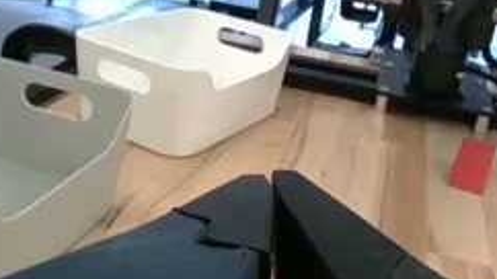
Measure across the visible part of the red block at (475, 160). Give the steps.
True size ≈ 4.5 cm
Edges: (466, 189), (482, 140)
Apparent size = √((482 - 466)² + (189 - 140)²) = 52 px
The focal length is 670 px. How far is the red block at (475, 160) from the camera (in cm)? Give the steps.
Depth = focal length × true size / apparent size = 670 × 4.5 / 52 = 58.0 cm
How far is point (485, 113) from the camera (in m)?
0.701
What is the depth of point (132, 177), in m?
0.517
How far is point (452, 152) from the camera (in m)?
0.647
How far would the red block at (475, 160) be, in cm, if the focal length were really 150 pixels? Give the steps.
Depth = focal length × true size / apparent size = 150 × 4.5 / 52 = 13.0 cm
